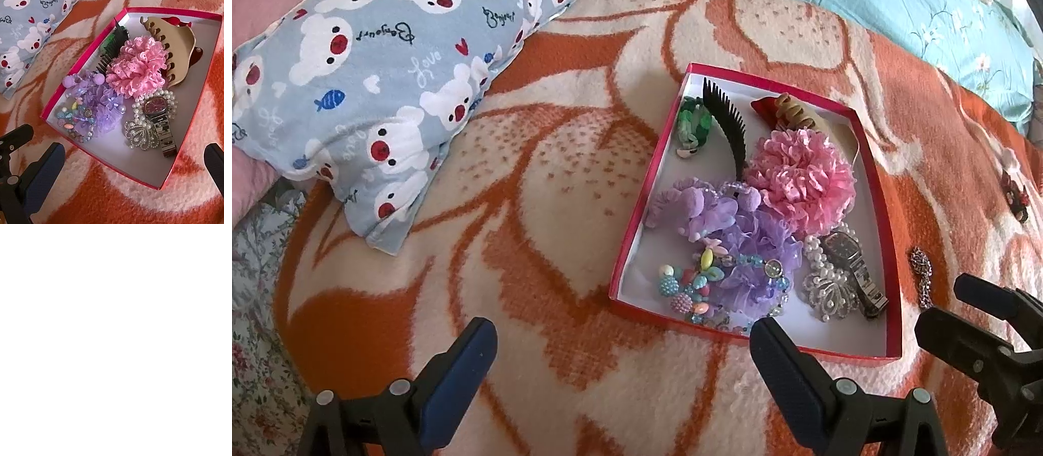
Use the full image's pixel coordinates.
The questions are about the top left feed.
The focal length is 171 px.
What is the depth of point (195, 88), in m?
0.21
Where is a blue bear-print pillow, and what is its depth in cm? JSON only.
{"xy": [25, 14], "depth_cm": 34.2}
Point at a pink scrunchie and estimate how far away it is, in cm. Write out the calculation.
Pixel: (138, 69)
Edge pixels: (122, 94), (160, 42)
Size in the image = sqrt((160 - 122)^2 + (94 - 42)^2) = 64 px
Actual size ≈ 8.4 cm
Distance from the camera = focal length * actual size / size in the image = 171 * 8.4 / 64 = 22.4 cm
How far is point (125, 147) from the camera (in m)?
0.20
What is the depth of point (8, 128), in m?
0.30
